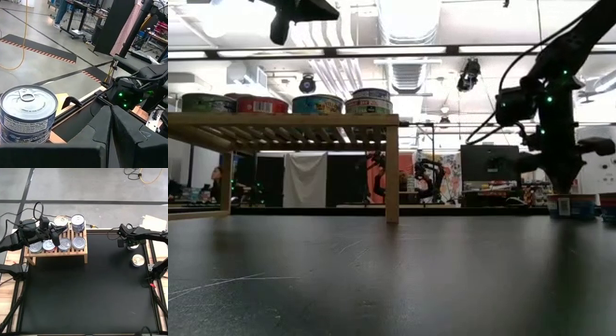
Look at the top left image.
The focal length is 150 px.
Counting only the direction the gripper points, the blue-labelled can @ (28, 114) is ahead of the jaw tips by 9 cm.
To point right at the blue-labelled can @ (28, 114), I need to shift 11 cm left and 6 cm down.
